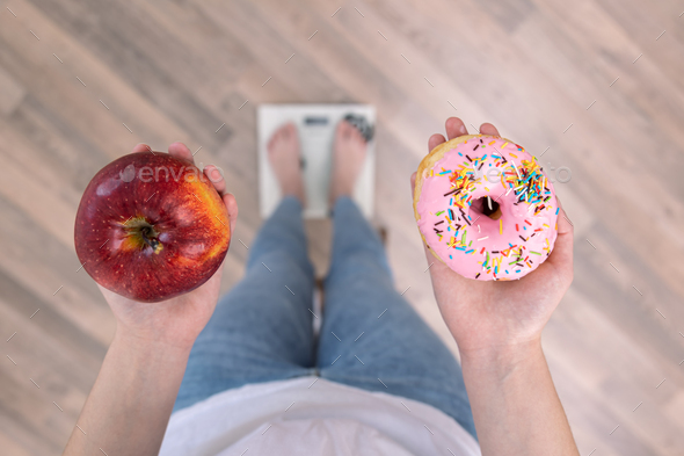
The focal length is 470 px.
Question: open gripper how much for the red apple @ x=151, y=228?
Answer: Roughly 8.3 centimeters.

